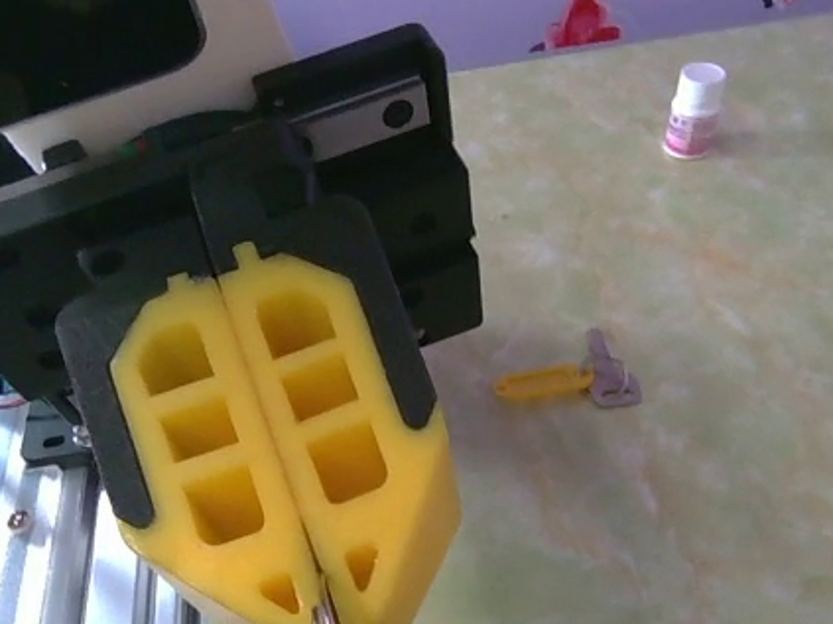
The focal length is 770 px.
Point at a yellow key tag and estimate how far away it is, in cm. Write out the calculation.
Position in the image: (568, 378)
Opposite edges: (495, 389), (594, 375)
Size in the image = √((594 − 495)² + (389 − 375)²) = 100 px
Physical size ≈ 4.9 cm
Depth = focal length × physical size ÷ size in the image = 770 × 4.9 ÷ 100 = 37.7 cm
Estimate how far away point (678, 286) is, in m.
0.41
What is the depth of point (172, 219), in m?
0.13
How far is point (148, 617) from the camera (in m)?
0.32
